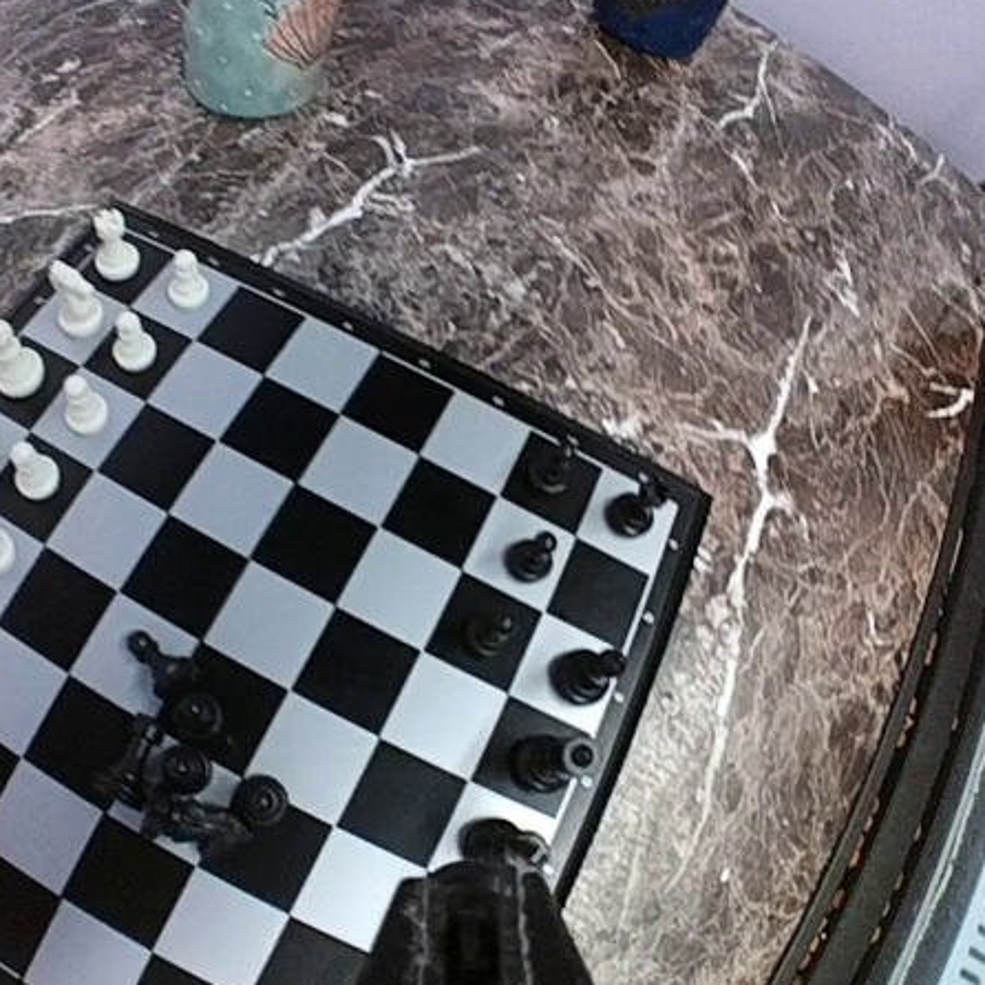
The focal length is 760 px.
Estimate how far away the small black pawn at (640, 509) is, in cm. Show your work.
Actual size: about 2.3 cm
Edge pixels: (610, 526), (666, 495)
Size in the image = sqrt((666 - 610)^2 + (526 - 495)^2) = 64 px
Depth = focal length * actual size / size in the image = 760 * 2.3 / 64 = 27.3 cm
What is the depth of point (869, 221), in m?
0.42
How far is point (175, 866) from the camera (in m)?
0.20
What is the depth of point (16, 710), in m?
0.21
